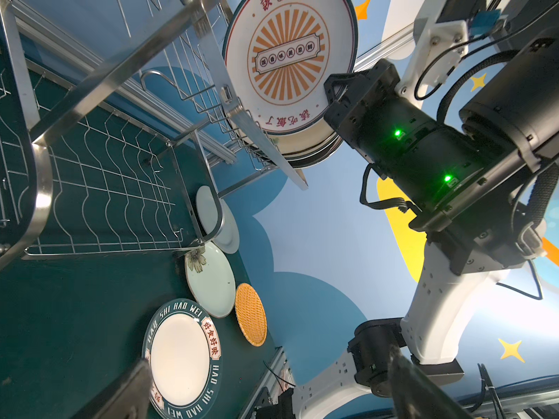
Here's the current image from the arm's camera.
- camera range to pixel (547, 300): 24.5 in
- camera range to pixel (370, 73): 9.3 in
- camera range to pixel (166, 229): 20.2 in
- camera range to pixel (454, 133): 8.1 in
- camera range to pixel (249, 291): 28.5 in
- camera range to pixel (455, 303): 10.5 in
